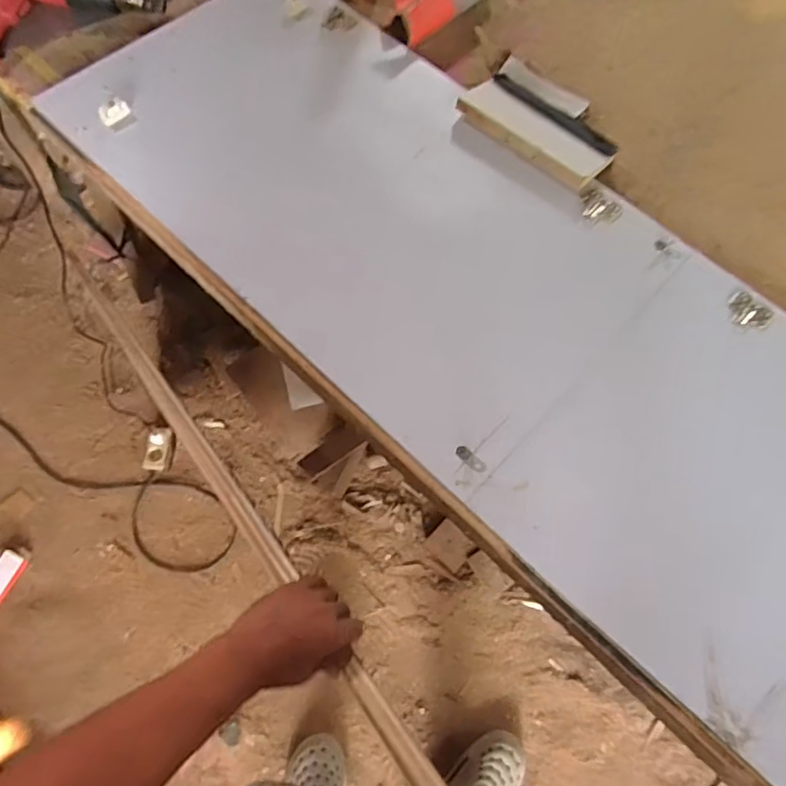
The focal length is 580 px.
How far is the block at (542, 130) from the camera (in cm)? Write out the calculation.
Edge pixels: (468, 90), (602, 172)
Actual span ~ 21.8 cm
Span in the image = sqrt((602 - 468)**2 + (172 - 90)**2) = 157 px
Depth = focal length * actual span / span in the image = 580 * 21.8 / 157 = 80.5 cm
